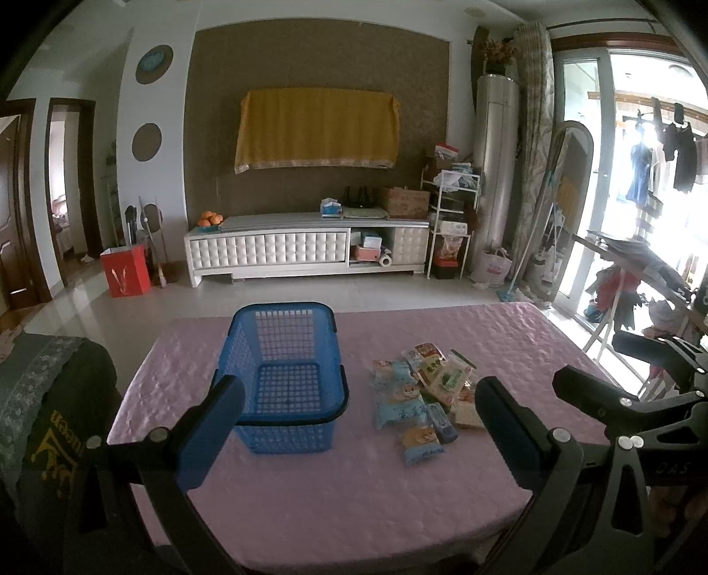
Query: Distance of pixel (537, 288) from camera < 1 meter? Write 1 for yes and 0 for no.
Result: 0
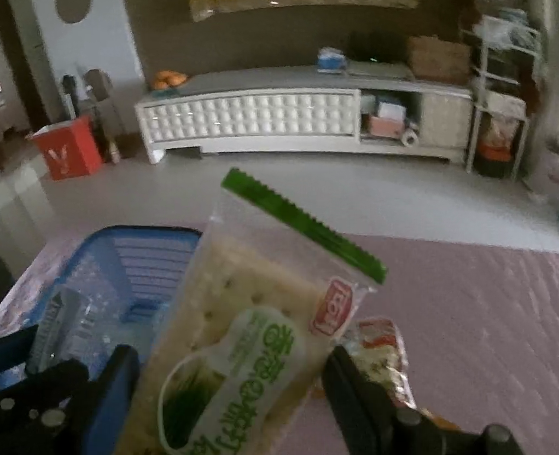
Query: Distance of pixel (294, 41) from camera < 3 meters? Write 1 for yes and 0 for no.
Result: 1
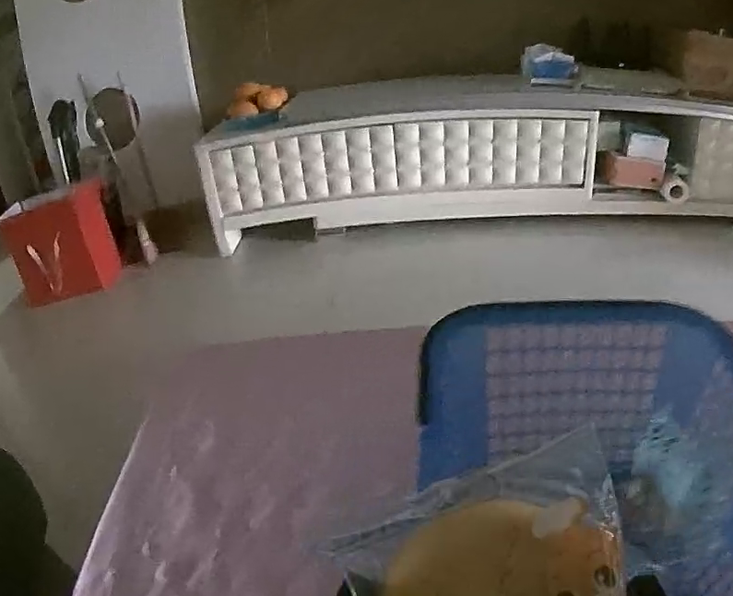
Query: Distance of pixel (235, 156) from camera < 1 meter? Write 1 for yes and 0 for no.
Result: 0
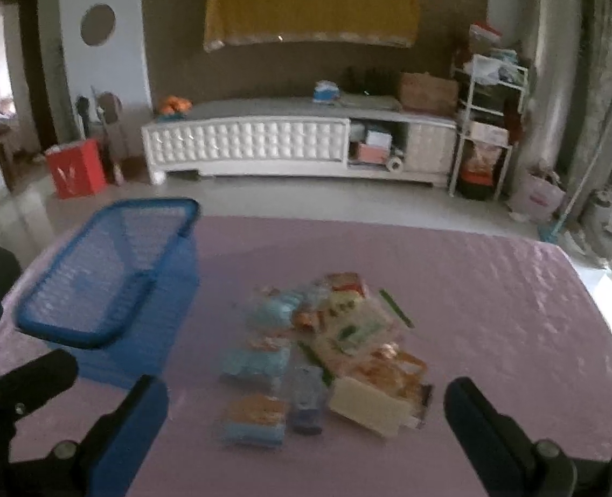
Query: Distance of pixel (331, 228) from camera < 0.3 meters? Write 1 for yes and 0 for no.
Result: 0
